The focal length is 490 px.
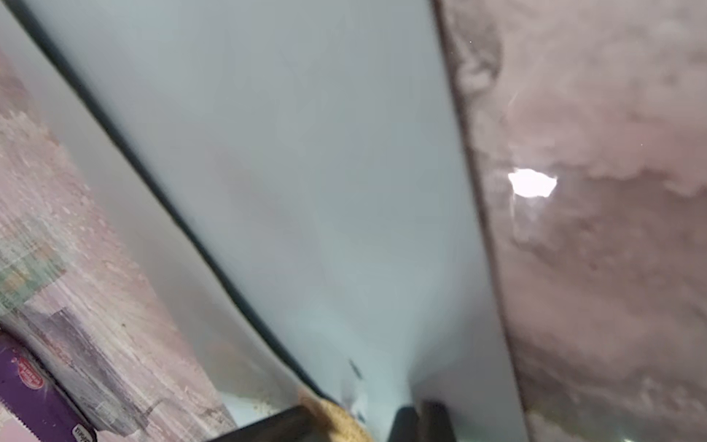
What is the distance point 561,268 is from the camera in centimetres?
6.0

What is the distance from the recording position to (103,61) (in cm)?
10.2

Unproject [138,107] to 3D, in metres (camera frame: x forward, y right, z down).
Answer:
(0.103, -0.043, -0.022)

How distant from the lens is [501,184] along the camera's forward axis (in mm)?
58

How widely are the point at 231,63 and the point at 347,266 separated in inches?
1.47

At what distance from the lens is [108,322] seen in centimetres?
23.5

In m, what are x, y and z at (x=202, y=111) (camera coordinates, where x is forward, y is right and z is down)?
(0.089, -0.026, -0.019)

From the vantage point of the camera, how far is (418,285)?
80mm

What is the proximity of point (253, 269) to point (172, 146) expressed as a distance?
0.03 meters

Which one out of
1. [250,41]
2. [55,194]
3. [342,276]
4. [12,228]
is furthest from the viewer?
[12,228]

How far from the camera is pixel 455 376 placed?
0.09m

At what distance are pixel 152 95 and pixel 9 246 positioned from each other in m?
0.22

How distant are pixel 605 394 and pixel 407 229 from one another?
0.115 feet

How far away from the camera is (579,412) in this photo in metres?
0.07

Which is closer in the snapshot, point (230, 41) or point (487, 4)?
point (487, 4)

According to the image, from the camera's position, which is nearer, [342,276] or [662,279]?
[662,279]

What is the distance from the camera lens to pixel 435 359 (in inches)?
3.50

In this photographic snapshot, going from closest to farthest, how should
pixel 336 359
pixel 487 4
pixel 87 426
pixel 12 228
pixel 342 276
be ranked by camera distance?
1. pixel 487 4
2. pixel 342 276
3. pixel 336 359
4. pixel 12 228
5. pixel 87 426

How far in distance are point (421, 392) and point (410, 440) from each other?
1.2cm

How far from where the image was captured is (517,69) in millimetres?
48

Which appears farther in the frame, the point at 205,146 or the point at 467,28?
the point at 205,146

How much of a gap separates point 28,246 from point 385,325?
214 millimetres

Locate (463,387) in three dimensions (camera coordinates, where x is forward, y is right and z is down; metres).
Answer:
(0.088, 0.020, 0.027)
